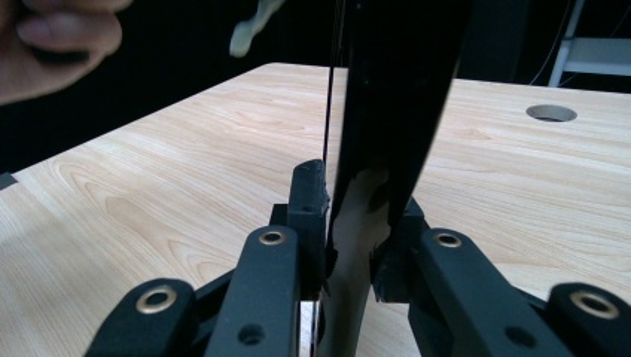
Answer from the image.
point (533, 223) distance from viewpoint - 24.3 cm.
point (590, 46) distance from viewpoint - 138.6 cm.
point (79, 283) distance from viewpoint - 25.4 cm.
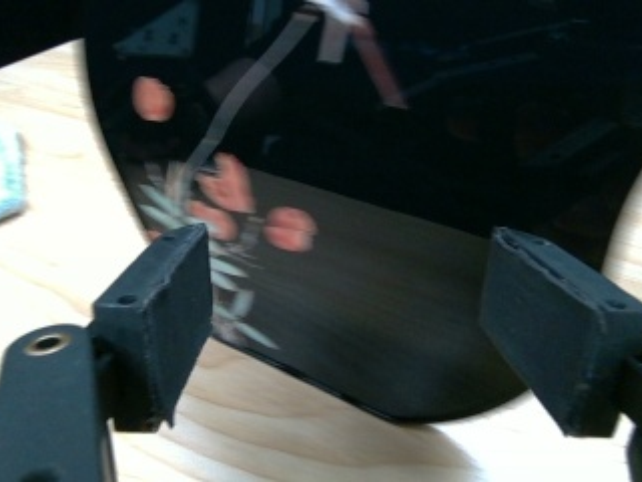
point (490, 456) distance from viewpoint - 17.3 cm.
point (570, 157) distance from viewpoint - 10.5 cm.
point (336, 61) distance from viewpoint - 12.1 cm.
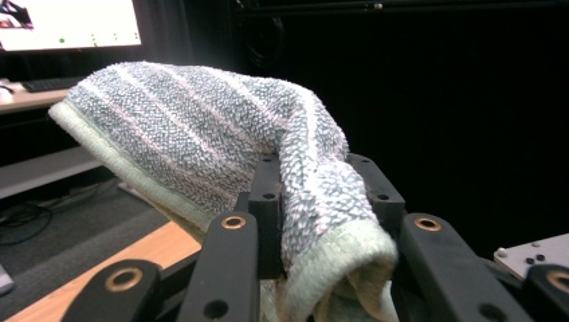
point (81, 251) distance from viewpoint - 140.6 cm.
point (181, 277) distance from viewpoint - 6.6 cm.
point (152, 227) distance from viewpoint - 159.4 cm.
